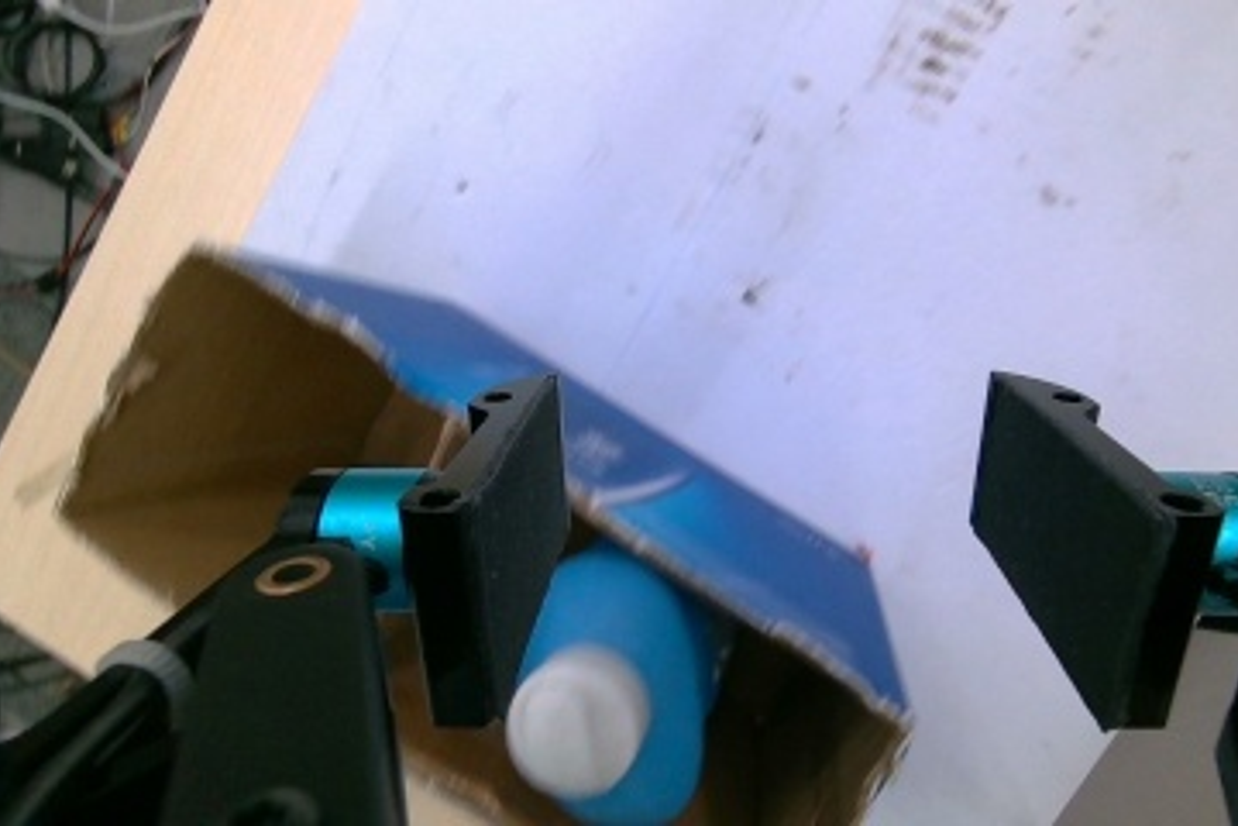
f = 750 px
> Please work out how wide the white cap is. No need to be exact.
My estimate is 4 cm.
> How far is it from the white cap located at x=579, y=714 over to the bottle located at x=631, y=641? No need to be exact.
About 2 cm, straight-line.
